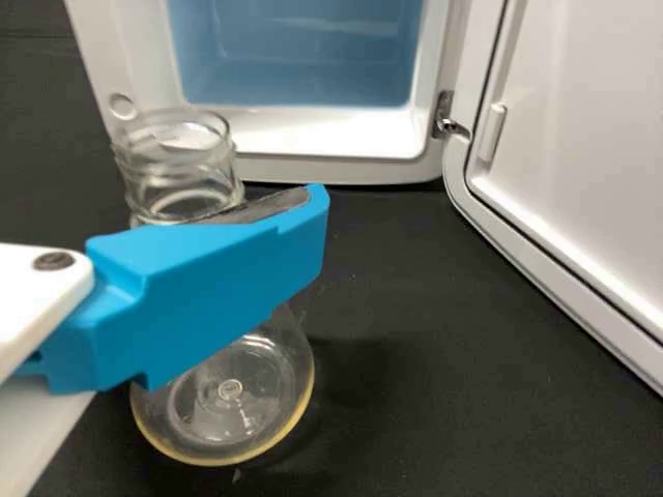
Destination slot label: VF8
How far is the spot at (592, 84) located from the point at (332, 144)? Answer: 0.191 m
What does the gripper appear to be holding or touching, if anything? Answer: It appears to be holding a clear glass flask.
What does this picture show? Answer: A blue gripper is at a clear glass flask on a black surface, in front of a white mini fridge with its door open.
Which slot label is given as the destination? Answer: Slot VF8
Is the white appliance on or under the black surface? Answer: On
